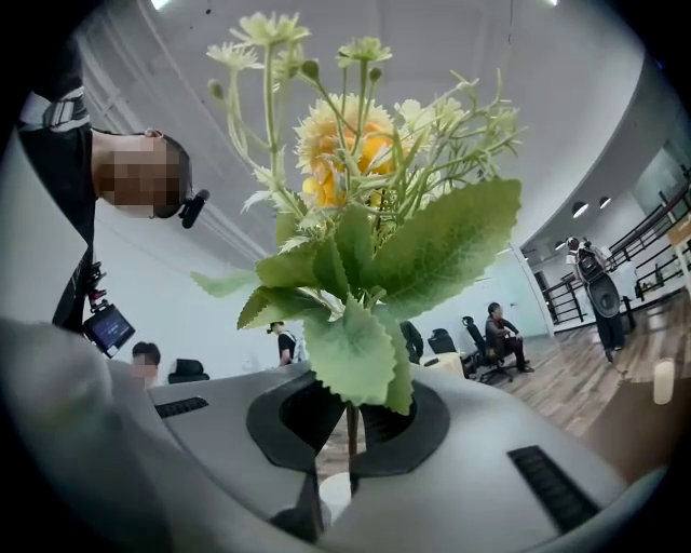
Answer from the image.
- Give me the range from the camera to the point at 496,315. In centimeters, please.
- The camera is 199.2 cm from the point at 496,315.
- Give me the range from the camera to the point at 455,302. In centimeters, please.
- The camera is 261.7 cm from the point at 455,302.
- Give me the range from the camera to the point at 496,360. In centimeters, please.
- The camera is 181.7 cm from the point at 496,360.
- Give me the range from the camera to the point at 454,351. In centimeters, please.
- The camera is 180.1 cm from the point at 454,351.
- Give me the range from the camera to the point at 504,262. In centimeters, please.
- The camera is 271.4 cm from the point at 504,262.
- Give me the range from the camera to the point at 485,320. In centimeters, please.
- The camera is 239.5 cm from the point at 485,320.
